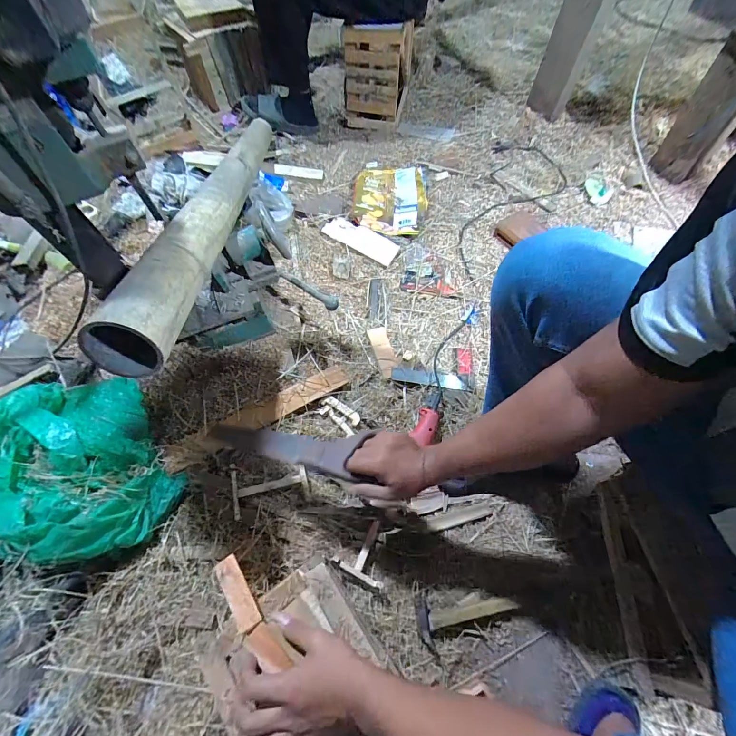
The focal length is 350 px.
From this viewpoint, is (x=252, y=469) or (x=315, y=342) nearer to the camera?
(x=252, y=469)

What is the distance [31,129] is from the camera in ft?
1.39

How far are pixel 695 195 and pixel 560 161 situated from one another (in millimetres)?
416

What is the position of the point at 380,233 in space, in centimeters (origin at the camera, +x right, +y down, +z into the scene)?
(3.6, -40.1, 105.6)

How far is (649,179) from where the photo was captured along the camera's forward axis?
113.4cm

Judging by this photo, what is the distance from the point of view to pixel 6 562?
519 millimetres

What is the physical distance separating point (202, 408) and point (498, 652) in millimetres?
732

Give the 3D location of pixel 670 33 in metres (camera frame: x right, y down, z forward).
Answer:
(1.310, -1.446, 1.530)

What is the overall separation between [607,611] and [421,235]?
0.98m

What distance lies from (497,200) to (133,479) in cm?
123.5

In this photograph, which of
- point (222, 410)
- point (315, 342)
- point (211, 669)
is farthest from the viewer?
point (315, 342)

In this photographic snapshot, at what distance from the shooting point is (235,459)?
68.4cm

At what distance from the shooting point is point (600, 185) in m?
1.16

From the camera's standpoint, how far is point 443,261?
3.368 ft

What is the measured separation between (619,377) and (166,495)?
716mm

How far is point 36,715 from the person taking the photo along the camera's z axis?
0.48m

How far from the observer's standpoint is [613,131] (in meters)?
1.24

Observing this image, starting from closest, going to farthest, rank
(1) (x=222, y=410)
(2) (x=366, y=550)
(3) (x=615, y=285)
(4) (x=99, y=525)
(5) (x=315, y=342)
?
1. (3) (x=615, y=285)
2. (4) (x=99, y=525)
3. (2) (x=366, y=550)
4. (1) (x=222, y=410)
5. (5) (x=315, y=342)

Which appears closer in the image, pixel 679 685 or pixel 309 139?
pixel 679 685

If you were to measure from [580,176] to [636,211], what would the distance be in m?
0.21

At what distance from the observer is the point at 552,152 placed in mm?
1250

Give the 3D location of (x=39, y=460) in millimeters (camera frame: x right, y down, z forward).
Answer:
(-526, 148, 565)
